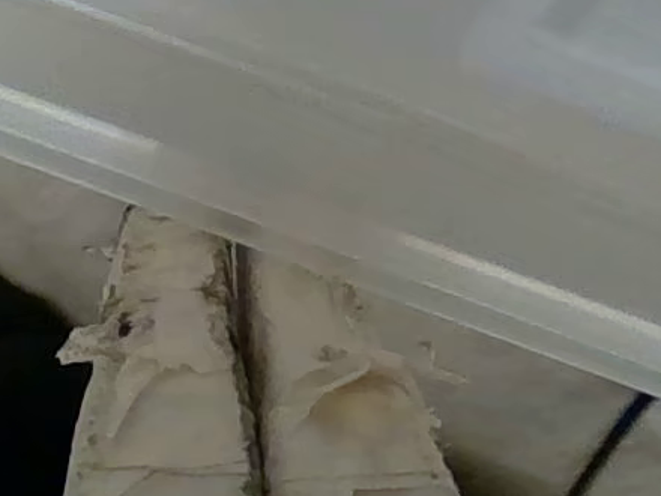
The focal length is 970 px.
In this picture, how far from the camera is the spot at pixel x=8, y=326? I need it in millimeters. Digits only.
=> 397
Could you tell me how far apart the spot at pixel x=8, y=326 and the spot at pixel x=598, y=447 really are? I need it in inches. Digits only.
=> 9.4
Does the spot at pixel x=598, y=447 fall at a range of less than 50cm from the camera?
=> Yes.
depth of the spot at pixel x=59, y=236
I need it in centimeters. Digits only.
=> 35.7
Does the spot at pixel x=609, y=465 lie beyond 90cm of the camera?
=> No.
